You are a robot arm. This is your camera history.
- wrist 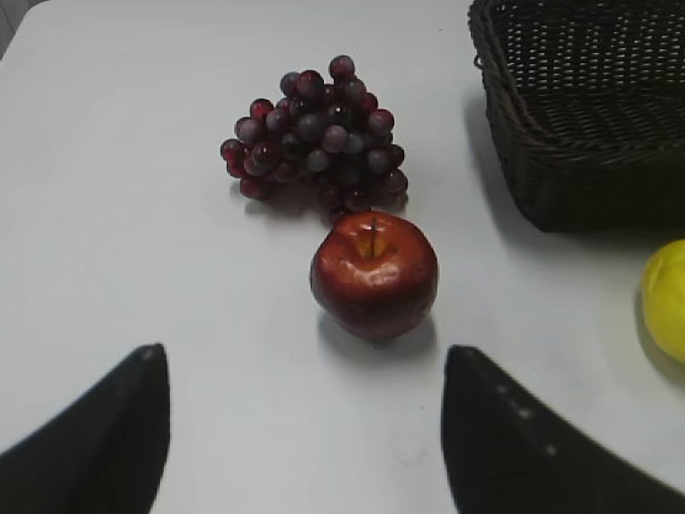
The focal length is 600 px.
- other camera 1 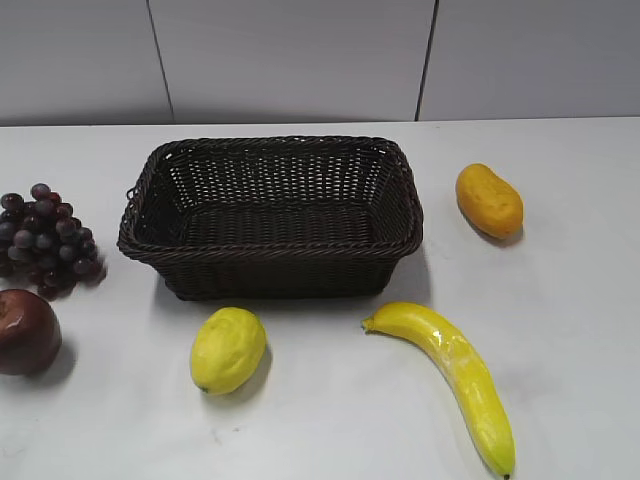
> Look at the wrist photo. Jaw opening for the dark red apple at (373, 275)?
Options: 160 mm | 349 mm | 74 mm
74 mm
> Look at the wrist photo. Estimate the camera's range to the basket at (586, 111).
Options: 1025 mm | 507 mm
507 mm
